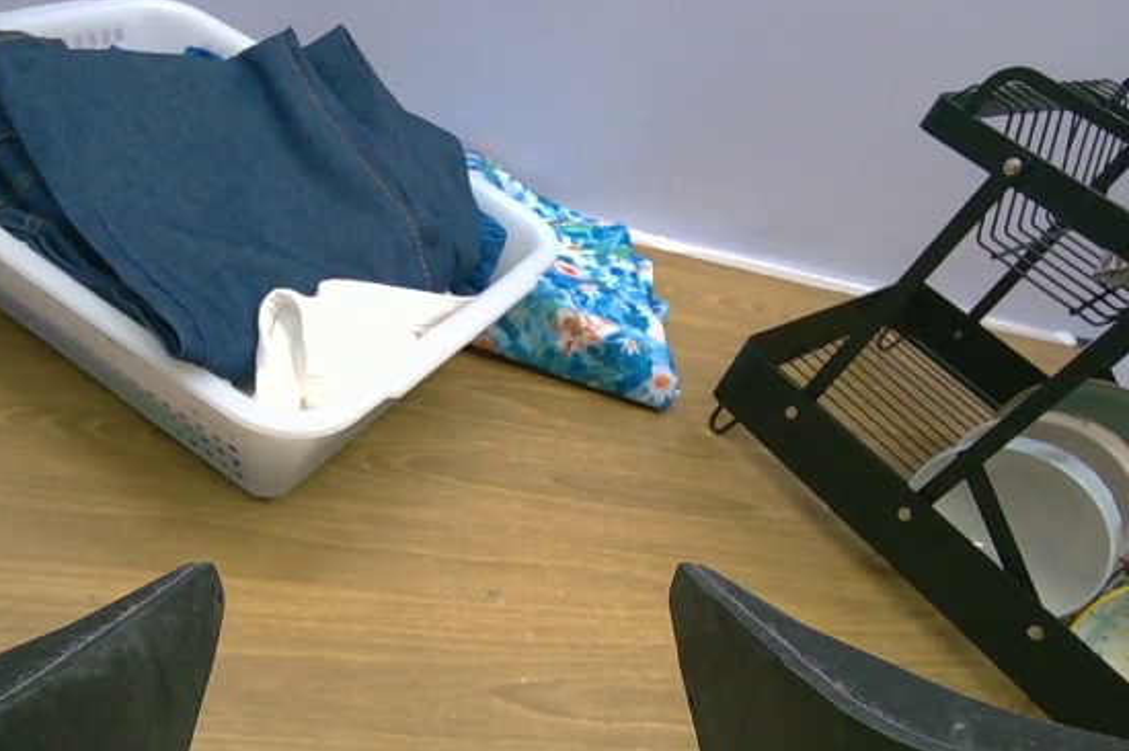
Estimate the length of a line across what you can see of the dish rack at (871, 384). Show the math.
Physical span ≈ 20.3 cm
Edges: (719, 402), (1060, 402)
Apparent span = 1060 − 719 = 341 px
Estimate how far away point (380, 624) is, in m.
0.406
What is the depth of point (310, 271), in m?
0.395
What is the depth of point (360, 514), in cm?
44.7
